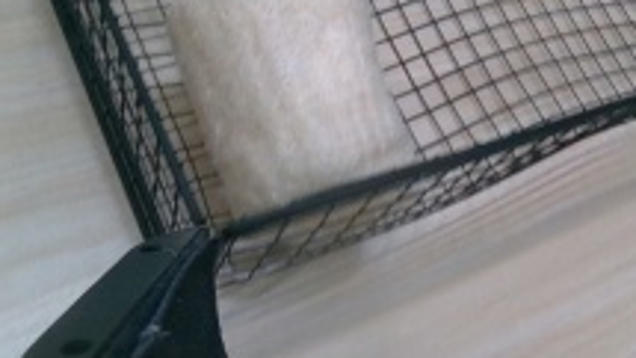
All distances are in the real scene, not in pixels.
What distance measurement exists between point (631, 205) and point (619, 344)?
67 millimetres

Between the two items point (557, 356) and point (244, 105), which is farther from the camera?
point (557, 356)

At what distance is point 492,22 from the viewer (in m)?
0.303

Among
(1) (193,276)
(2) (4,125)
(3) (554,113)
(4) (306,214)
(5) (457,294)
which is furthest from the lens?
(3) (554,113)

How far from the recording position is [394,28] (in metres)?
0.285

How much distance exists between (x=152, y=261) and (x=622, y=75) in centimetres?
29.5

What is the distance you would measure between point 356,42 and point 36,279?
12.1 centimetres

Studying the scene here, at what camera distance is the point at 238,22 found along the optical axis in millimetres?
194

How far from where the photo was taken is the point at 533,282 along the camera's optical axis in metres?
0.253

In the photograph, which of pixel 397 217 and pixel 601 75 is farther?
pixel 601 75

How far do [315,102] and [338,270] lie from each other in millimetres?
73

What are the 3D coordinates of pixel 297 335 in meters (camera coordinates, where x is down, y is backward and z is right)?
(0.054, -0.219, -0.007)

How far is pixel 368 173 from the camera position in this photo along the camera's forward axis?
18.1 centimetres

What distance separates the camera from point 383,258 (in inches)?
9.40

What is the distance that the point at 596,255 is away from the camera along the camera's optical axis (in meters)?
0.267

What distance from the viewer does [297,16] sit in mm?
193

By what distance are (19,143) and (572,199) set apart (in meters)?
0.217

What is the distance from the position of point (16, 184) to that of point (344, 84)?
0.111m

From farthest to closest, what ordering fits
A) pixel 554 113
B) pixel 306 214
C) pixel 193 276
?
1. pixel 554 113
2. pixel 306 214
3. pixel 193 276

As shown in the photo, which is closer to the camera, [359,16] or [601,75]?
[359,16]

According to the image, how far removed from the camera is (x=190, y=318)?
88 millimetres

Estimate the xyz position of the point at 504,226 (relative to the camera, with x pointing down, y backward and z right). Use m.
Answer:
(0.020, -0.260, 0.077)

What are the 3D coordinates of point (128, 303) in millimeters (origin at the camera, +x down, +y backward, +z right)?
(15, -76, -22)
